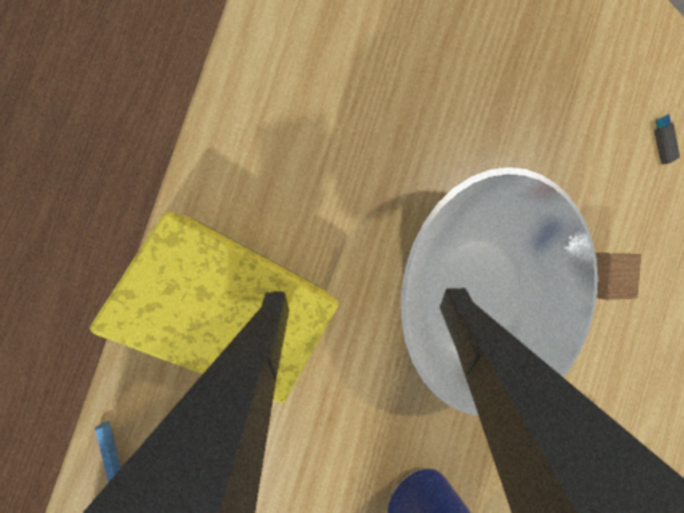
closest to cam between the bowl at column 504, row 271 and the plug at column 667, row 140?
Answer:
Closer: the bowl
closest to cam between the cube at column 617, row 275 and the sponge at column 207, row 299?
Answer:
Closer: the sponge
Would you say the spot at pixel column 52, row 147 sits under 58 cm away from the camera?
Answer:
No.
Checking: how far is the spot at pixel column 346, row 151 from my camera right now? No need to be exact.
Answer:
Its depth is about 16 cm.
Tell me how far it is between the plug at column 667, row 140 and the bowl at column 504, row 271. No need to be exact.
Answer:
Straight line: 22 cm.
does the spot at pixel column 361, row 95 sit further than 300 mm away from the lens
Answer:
No.
